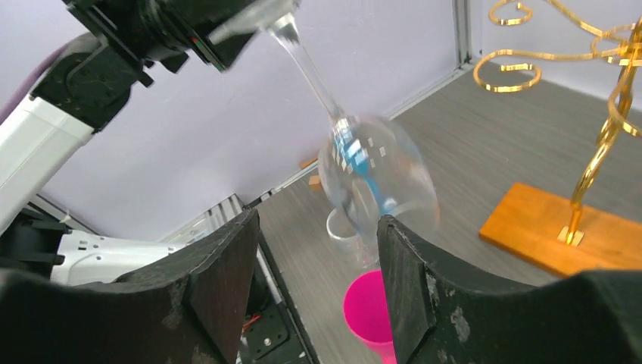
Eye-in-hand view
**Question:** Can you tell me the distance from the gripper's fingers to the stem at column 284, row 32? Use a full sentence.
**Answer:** Measured at the fingertips, my distance to the stem at column 284, row 32 is 107 mm.

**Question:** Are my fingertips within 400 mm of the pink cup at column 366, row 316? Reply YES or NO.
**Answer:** YES

